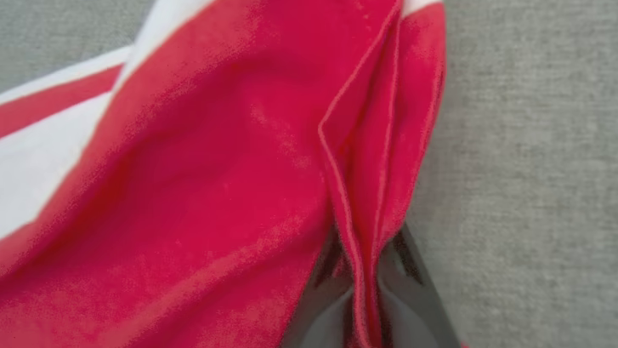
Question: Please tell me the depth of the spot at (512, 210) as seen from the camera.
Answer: 9 centimetres

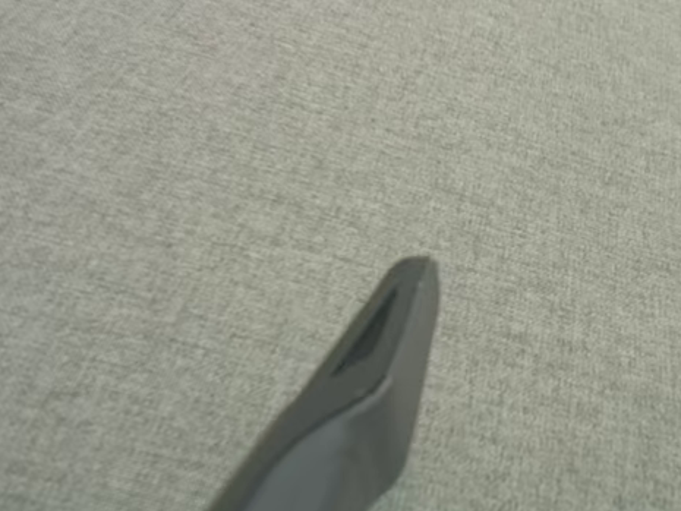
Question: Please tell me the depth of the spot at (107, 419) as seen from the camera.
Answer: 15 centimetres

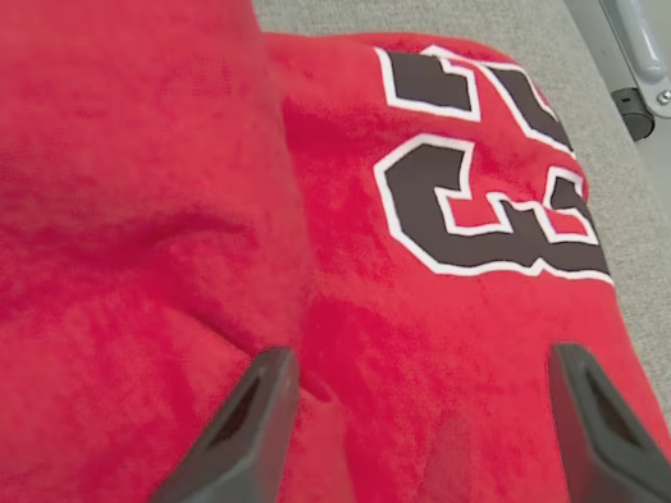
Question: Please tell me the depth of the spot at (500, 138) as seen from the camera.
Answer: 17 centimetres

